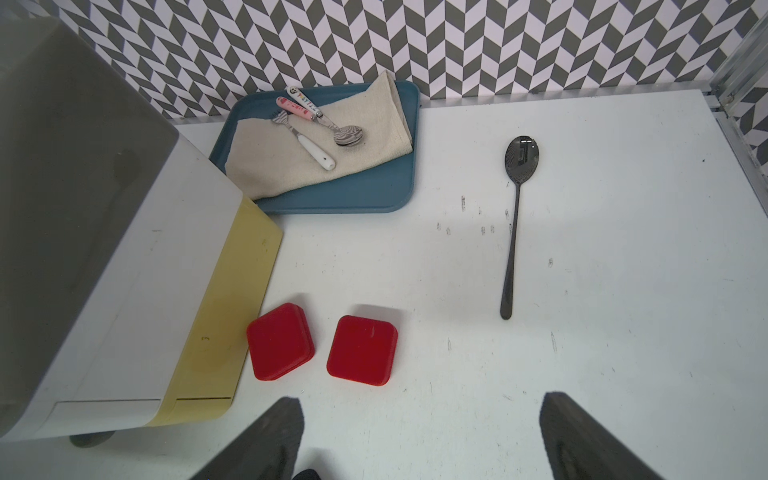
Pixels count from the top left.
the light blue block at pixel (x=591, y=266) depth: Not in frame.
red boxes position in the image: (x=361, y=350)
